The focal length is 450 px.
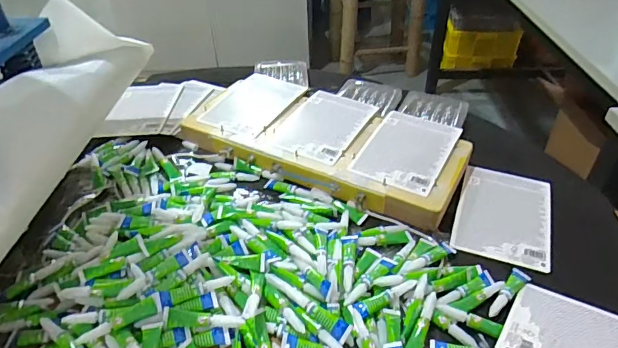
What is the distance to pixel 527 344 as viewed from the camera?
443mm

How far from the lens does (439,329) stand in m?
0.471

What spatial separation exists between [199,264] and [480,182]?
39.7cm

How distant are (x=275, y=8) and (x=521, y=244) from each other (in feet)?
6.874

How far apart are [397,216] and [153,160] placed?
0.373m

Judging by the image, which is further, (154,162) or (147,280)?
(154,162)

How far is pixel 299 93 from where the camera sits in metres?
0.775

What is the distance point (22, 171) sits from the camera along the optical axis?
428mm

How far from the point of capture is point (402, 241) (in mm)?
564

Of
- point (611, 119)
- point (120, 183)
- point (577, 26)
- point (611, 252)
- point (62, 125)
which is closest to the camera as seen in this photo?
point (62, 125)

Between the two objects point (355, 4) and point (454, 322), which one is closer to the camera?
point (454, 322)

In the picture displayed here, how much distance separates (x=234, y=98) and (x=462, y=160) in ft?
1.259

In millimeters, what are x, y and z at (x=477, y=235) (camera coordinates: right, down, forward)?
(213, 78, 570)

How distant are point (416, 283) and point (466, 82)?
238.5 cm

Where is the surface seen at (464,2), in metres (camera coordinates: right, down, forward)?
(0.778, -0.858, 2.263)

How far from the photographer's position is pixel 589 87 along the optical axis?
1021mm

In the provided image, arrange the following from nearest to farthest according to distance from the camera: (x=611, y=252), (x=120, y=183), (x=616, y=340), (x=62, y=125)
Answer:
(x=616, y=340)
(x=62, y=125)
(x=611, y=252)
(x=120, y=183)

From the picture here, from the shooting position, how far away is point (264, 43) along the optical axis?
2455 millimetres

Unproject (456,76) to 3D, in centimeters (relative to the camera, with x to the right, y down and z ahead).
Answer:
(83.7, -55.8, 256.7)

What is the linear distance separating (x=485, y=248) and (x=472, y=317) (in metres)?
0.113

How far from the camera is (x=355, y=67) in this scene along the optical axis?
275.3 centimetres

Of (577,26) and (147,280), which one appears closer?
(147,280)

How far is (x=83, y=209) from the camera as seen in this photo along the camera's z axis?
0.615 m
